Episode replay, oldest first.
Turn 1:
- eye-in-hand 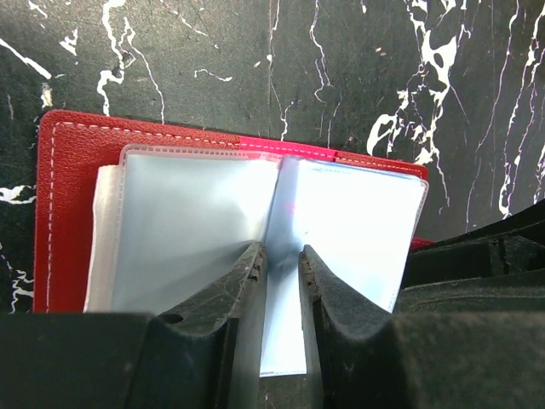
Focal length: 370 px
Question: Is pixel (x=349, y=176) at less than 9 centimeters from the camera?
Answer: No

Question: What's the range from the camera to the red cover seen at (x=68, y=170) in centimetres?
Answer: Approximately 10.5 centimeters

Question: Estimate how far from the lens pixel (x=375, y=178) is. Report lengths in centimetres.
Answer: Approximately 15.6 centimeters

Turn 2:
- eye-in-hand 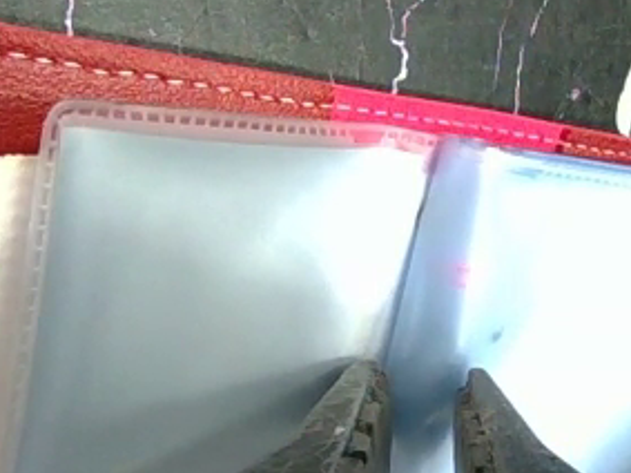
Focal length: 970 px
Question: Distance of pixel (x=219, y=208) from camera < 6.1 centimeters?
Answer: No

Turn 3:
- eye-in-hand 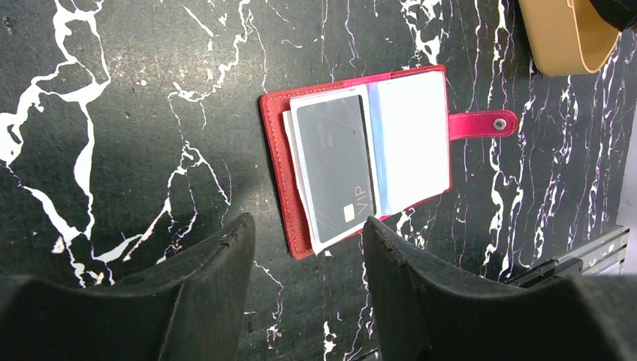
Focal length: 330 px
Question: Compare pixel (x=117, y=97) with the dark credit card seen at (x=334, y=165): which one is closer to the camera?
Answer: Pixel (x=117, y=97)

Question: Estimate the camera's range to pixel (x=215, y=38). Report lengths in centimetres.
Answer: Approximately 16.5 centimeters

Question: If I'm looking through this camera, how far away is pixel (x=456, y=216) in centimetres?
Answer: Approximately 29.9 centimeters

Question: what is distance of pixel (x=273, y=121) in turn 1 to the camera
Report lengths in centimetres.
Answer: Approximately 13.7 centimeters

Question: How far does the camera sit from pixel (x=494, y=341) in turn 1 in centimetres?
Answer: Approximately 3.1 centimeters

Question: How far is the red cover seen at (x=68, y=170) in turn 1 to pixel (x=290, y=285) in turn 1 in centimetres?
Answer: Approximately 9.0 centimeters

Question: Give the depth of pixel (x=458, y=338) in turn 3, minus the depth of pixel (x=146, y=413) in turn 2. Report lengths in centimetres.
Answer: -7.0 centimeters

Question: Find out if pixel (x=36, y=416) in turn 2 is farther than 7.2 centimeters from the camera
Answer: Yes

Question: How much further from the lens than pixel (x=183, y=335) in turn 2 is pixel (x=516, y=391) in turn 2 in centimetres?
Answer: Approximately 2.6 centimeters

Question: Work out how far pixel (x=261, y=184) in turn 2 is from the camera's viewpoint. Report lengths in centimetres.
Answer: Approximately 12.3 centimeters

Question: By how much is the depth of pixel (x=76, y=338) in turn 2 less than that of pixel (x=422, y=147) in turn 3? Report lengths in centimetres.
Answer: 12.6 centimeters

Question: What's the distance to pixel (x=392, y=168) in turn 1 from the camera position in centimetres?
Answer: Approximately 18.1 centimeters

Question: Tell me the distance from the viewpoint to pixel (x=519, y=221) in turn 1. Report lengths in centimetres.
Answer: Approximately 17.3 centimeters

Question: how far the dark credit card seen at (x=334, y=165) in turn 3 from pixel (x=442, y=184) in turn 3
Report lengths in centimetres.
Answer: Approximately 10.9 centimeters

